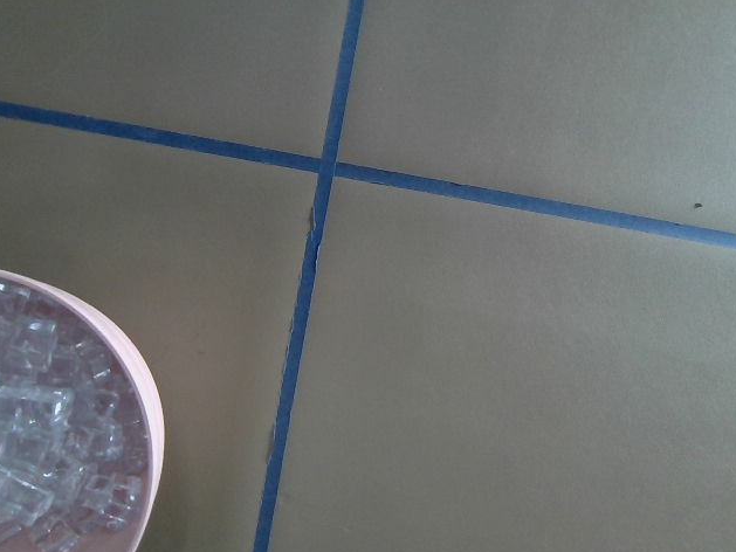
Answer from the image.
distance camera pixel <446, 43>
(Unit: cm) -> 37.1 centimeters
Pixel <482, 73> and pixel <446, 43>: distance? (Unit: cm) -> 3.2 centimeters
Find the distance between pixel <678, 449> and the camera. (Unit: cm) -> 38.5 centimeters
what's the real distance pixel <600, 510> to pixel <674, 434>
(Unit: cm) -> 7.6 centimeters
